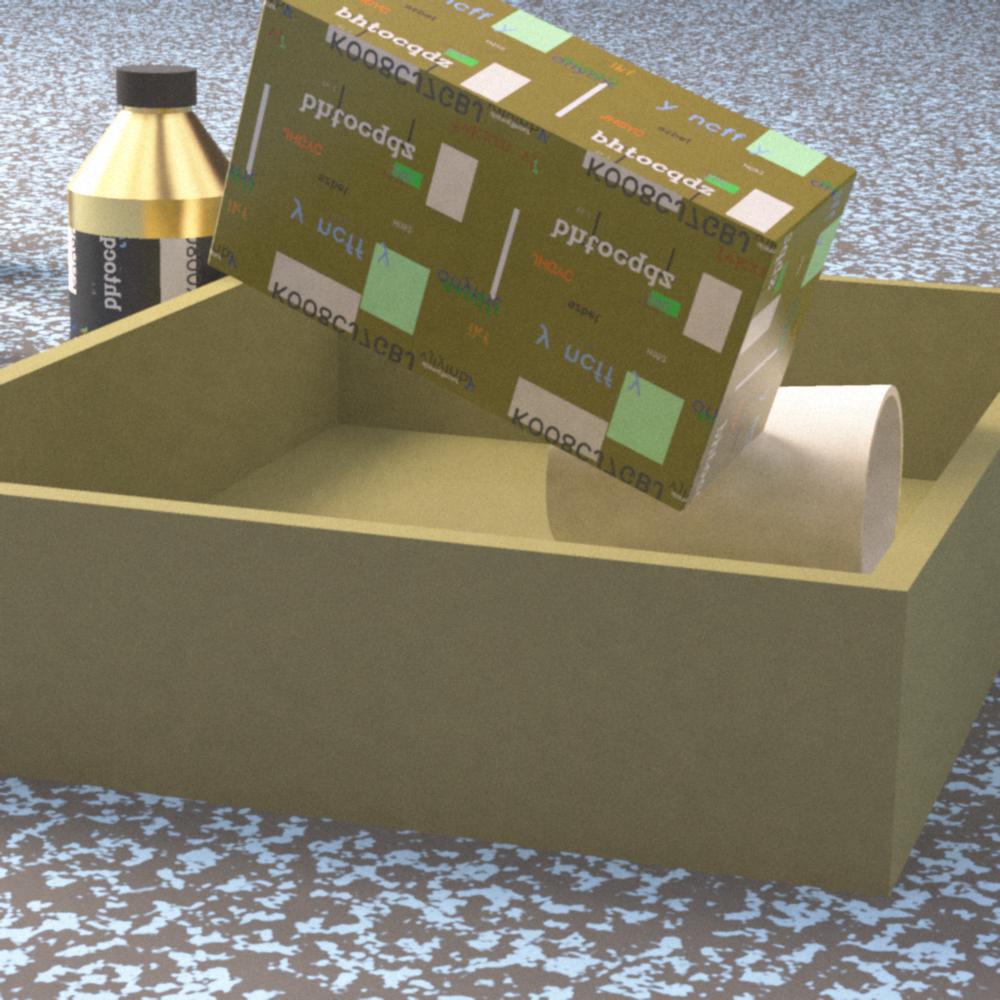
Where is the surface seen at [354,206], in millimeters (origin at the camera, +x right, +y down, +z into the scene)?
(-42, -85, 806)

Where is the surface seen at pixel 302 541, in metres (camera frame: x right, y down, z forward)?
(-0.048, 0.010, 0.675)

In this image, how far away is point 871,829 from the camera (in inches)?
25.46

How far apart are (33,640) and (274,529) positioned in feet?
0.25

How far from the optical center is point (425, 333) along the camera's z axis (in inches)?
32.02

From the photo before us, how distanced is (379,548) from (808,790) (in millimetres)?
118

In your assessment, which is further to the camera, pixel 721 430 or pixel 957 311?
pixel 957 311

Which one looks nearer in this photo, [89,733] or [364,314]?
[89,733]

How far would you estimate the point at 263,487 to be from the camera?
3.263 ft

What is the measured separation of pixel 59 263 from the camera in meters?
1.45

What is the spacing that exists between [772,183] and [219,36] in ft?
6.42

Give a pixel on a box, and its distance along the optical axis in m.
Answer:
(530, 226), 0.780 m

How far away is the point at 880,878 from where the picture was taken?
2.129 ft

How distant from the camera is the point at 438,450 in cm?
105.4

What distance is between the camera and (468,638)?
2.189ft

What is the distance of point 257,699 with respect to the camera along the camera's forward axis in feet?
2.26

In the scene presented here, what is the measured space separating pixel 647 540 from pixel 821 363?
19.2cm

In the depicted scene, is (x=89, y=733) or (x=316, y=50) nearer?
(x=89, y=733)
